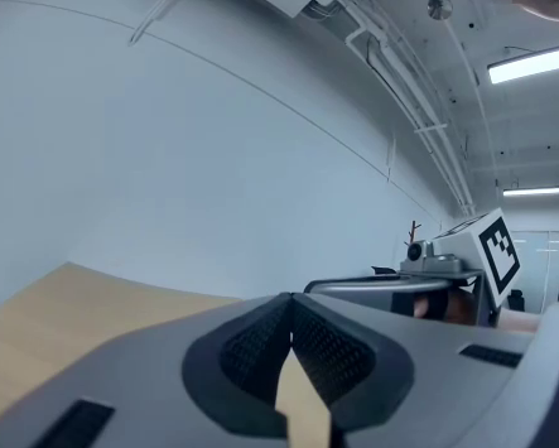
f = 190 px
Question: i need the depth for pixel column 321, row 158
Options: 0.32m | 0.85m | 1.38m | 0.52m
Answer: 1.38m

Question: Looking at this photo, what's the depth of pixel column 141, row 121?
Options: 0.36m | 0.78m
Answer: 0.78m

Question: Along the viewing direction, how far away is pixel column 302, row 133?
Options: 2.62m | 1.28m
Answer: 1.28m

